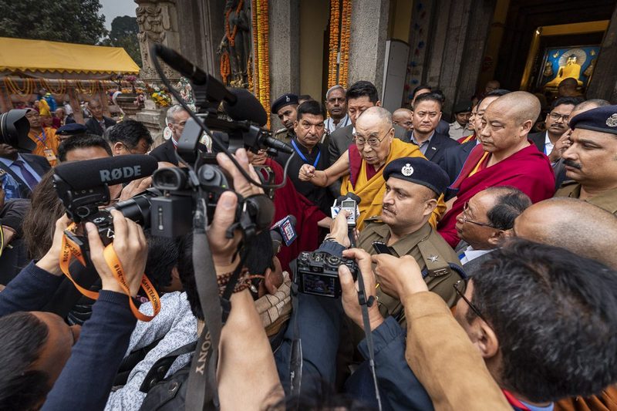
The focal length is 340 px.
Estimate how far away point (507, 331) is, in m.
0.557
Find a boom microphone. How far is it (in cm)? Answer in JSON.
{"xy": [106, 170], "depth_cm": 72.7}
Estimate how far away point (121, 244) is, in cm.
59.7
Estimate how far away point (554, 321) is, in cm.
52.2
